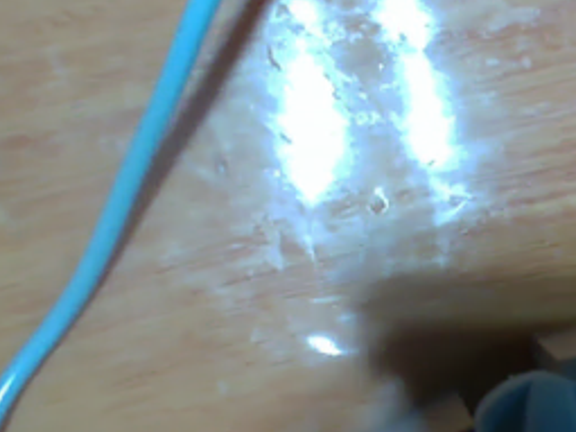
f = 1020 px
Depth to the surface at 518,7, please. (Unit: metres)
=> Around 0.271 m
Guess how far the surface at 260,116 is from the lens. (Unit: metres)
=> Around 0.276 m
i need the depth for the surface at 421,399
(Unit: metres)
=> Around 0.273 m
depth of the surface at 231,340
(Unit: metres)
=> Around 0.277 m
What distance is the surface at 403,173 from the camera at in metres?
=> Around 0.273 m
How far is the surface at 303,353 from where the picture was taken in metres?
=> Around 0.276 m
